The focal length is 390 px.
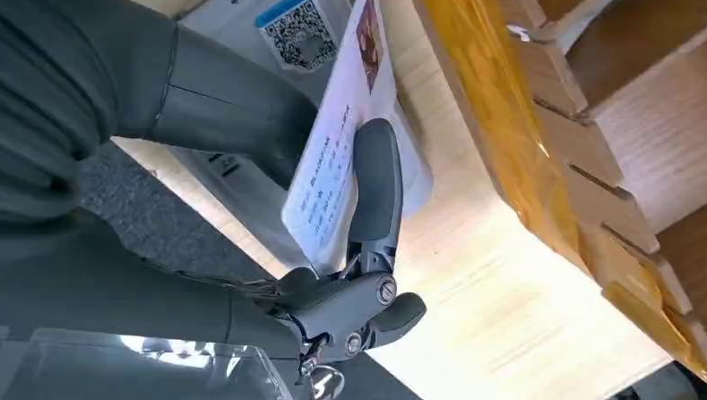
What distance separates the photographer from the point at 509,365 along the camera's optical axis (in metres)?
0.359

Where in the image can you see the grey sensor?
(270, 45)

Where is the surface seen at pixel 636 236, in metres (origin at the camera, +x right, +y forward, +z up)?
(0.087, 0.120, -0.011)

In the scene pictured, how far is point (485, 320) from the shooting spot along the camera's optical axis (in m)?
0.309

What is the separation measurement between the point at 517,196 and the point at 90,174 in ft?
3.105

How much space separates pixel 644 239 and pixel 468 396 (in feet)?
1.008

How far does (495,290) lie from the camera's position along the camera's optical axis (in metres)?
0.291

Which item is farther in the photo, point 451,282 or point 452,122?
point 451,282

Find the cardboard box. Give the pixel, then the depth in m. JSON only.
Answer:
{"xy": [583, 133], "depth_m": 0.112}

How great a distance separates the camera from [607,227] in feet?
0.439

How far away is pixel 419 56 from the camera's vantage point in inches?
7.23

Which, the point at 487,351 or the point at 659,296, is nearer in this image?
the point at 659,296

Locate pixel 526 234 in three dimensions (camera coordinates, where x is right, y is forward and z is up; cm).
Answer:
(11.9, 26.8, -2.4)

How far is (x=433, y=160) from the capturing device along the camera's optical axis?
216mm

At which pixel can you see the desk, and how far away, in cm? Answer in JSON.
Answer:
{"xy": [493, 286], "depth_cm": 28.8}

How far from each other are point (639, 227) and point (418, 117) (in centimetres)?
11.0

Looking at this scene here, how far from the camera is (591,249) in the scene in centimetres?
15.6

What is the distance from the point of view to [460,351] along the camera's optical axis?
32.1 cm

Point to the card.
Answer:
(336,151)

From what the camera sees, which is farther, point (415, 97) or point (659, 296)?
point (415, 97)

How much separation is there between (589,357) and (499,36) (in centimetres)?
40.2
